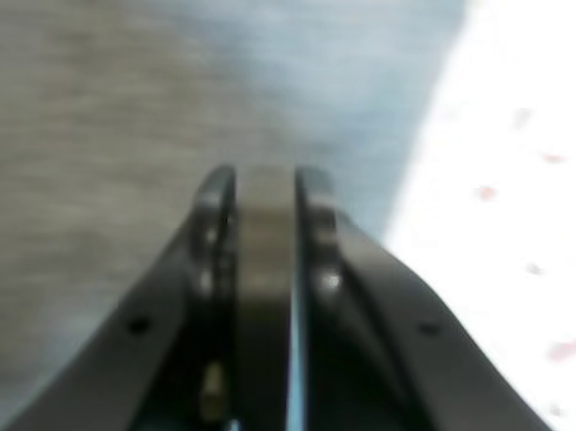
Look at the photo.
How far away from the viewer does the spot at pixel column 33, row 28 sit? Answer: ~20.0 centimetres
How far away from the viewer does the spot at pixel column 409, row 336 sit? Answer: ~8.1 centimetres
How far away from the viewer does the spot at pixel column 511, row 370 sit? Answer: ~21.6 centimetres
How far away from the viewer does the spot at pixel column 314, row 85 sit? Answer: ~21.0 centimetres
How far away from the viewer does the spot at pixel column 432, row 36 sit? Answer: ~21.4 centimetres
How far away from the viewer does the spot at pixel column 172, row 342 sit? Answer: ~8.1 centimetres
